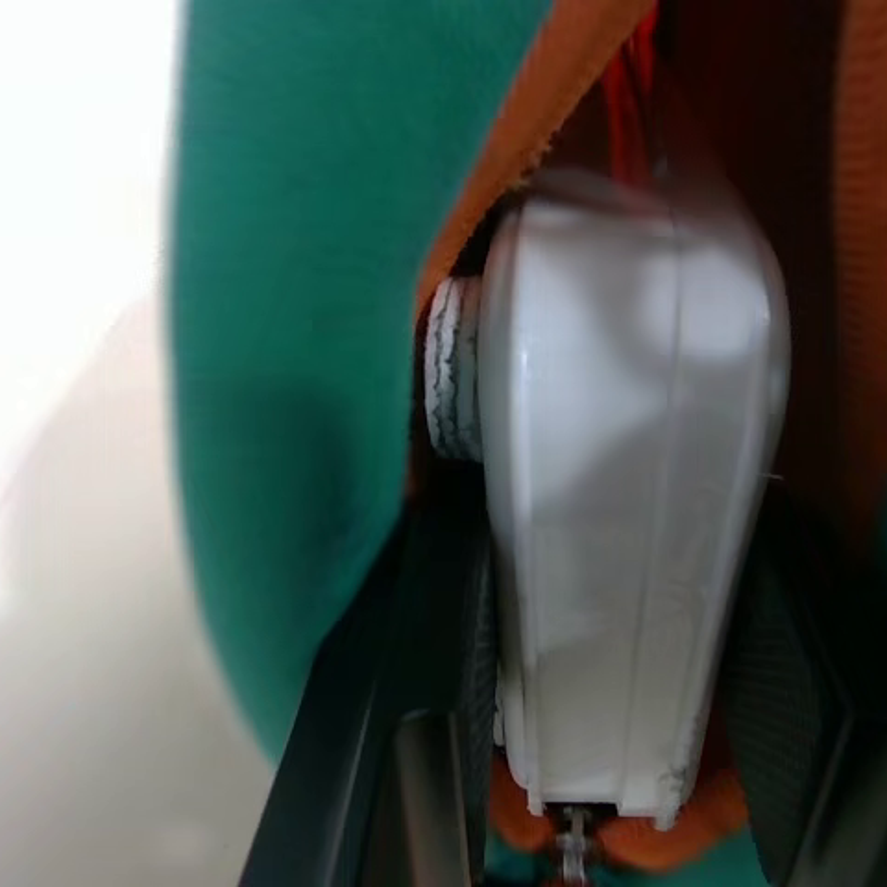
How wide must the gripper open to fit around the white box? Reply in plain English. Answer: It's about 2.5 centimetres across.
